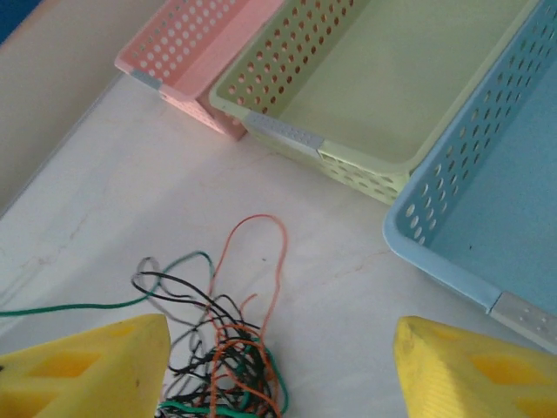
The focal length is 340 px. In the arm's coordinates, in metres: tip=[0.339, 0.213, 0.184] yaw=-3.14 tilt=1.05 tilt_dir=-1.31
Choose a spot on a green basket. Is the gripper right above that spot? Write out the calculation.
Green basket: pixel (351, 86)
Spot straight below the gripper: (382, 375)
Error right in the image ≈ 0.008 m, ignoring height (the point only appears left of the landing spot because of the viewpoint)
Error up in the image ≈ 0.267 m
Image right, in the arm's axes = (cos(yaw), sin(yaw)) = (cos(-3.14), sin(-3.14)) = (-1.000, -0.002)
Image up, in the arm's axes = (-sin(yaw), cos(yaw)) = (0.002, -1.000)
Move = error right × image right + error up × image up = 0.008 × (-1.000, -0.002) + 0.267 × (0.002, -1.000) = (-0.007, -0.267) m
Goal = tip + move = (0.339, 0.213) + (-0.007, -0.267) = (0.332, -0.054) m
Length of the move = √((-0.007)² + (-0.267)²) = 0.267 m
Lined up (within 0.02 m)? 0.267 ≥ 0.02, so no
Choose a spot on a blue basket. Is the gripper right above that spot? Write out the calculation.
Blue basket: pixel (473, 219)
Spot straight below the gripper: (382, 375)
Error right in the image ≈ 0.079 m
Error up in the image ≈ 0.098 m
Image right, in the arm's axes = (cos(yaw), sin(yaw)) = (cos(-3.14), sin(-3.14)) = (-1.000, -0.002)
Image up, in the arm's axes = (-sin(yaw), cos(yaw)) = (0.002, -1.000)
Move = error right × image right + error up × image up = 0.079 × (-1.000, -0.002) + 0.098 × (0.002, -1.000) = (-0.079, -0.098) m
Goal = tip + move = (0.339, 0.213) + (-0.079, -0.098) = (0.260, 0.115) m
Length of the move = √((-0.079)² + (-0.098)²) = 0.126 m
Lined up (within 0.02 m)? 0.126 ≥ 0.02, so no
